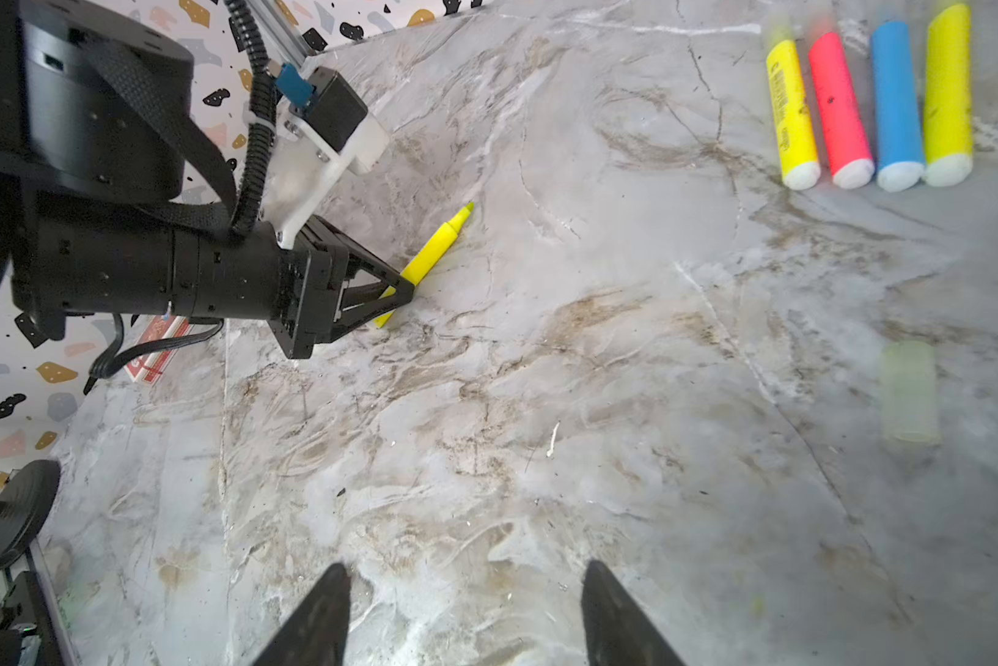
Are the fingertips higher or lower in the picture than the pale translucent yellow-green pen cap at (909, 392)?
lower
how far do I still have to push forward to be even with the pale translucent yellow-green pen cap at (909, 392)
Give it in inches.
3.1 in
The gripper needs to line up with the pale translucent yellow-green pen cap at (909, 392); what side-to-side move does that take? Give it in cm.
right 18.3 cm
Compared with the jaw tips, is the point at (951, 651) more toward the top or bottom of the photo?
bottom
